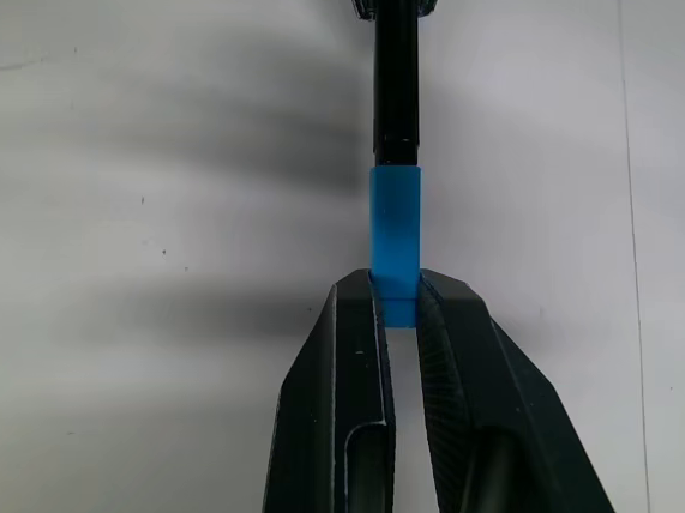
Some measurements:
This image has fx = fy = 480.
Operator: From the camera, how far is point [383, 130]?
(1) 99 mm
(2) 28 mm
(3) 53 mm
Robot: (1)
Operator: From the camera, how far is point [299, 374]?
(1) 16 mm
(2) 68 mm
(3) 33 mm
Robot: (2)
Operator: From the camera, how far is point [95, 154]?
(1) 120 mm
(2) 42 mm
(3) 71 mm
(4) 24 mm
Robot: (1)
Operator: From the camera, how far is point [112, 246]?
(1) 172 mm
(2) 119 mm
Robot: (2)
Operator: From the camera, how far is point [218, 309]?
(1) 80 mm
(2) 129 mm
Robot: (2)
